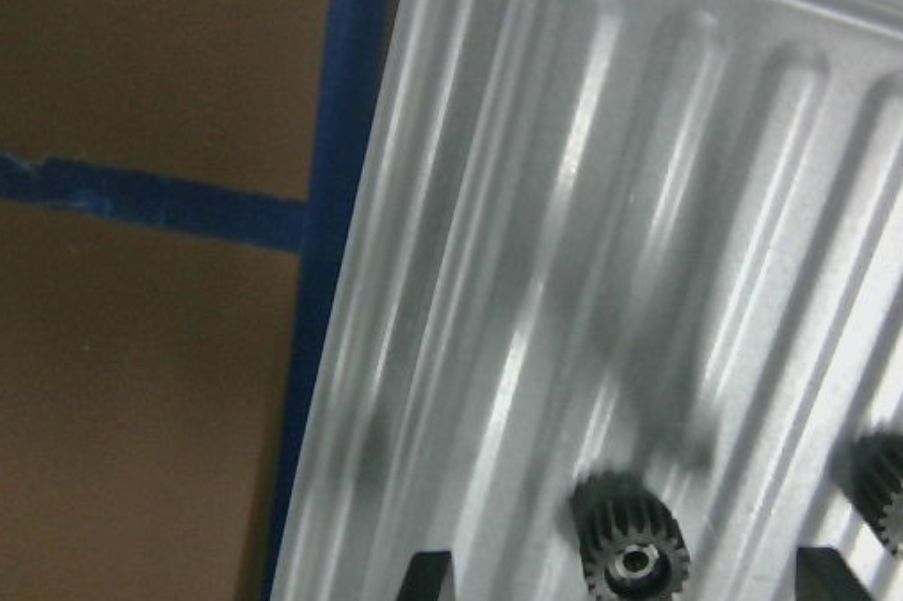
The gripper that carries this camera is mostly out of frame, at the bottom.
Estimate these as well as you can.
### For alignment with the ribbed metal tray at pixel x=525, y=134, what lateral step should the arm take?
For the ribbed metal tray at pixel x=525, y=134: 18 mm left.

